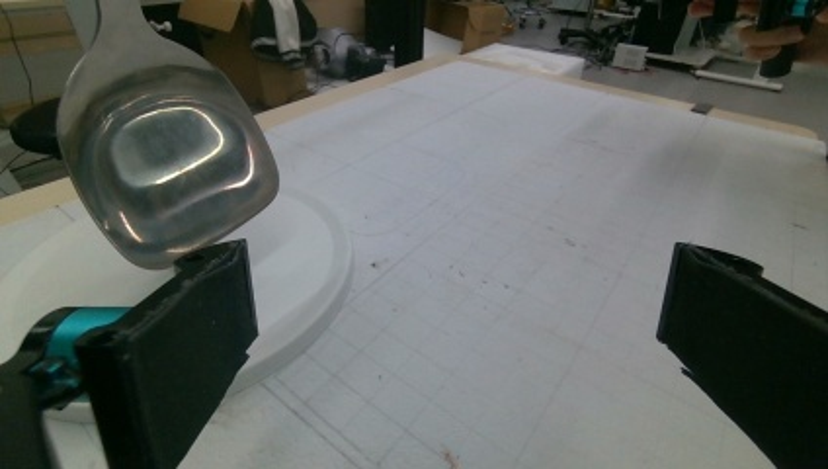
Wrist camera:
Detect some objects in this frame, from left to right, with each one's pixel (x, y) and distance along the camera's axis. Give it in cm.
metal spatula: [159, 147]; 19.8 cm
cardboard box: [223, 24]; 193.0 cm
white round plate: [301, 255]; 28.0 cm

